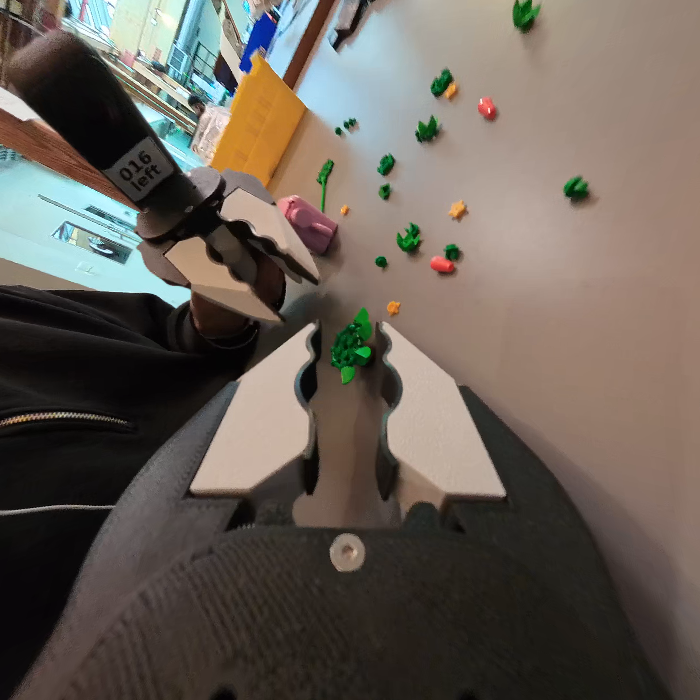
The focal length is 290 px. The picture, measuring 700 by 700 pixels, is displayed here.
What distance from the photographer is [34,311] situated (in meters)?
0.314

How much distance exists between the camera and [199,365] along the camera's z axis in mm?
342

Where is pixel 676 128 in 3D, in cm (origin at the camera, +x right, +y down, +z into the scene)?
(11.2, -7.6, 10.1)

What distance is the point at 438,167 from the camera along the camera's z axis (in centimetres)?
19.4

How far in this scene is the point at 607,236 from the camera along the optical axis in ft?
0.350

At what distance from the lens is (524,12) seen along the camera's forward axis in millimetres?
168

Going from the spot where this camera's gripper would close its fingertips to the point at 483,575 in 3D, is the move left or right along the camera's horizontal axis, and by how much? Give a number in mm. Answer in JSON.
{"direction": "right", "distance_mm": 22}

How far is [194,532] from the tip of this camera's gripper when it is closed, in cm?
11.2

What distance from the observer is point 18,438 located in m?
0.219

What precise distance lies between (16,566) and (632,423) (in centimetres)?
31.9

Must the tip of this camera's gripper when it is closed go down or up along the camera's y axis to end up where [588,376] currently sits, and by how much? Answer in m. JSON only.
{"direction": "down", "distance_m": 0.023}

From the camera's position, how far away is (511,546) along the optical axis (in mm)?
54

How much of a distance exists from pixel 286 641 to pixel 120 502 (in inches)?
1.77

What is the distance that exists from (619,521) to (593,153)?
13.6 cm

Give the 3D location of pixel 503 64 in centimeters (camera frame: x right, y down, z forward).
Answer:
(9.2, -17.1, 17.6)

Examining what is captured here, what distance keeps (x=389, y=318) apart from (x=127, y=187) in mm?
203

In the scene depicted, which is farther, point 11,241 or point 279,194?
point 11,241

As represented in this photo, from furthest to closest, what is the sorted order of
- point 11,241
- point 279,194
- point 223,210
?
1. point 11,241
2. point 279,194
3. point 223,210

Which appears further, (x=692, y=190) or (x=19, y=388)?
(x=19, y=388)

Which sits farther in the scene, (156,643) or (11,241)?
(11,241)

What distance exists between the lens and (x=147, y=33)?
4477mm

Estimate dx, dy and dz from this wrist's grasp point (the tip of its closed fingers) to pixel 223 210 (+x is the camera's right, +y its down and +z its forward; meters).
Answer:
(-0.085, -0.079, 0.044)

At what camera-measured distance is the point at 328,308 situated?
0.249 meters

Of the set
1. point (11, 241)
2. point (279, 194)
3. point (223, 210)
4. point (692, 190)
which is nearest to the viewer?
point (692, 190)

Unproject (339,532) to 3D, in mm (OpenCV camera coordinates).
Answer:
(-2, 33, 53)

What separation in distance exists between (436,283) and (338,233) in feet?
0.490

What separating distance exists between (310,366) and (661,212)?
12.7 centimetres
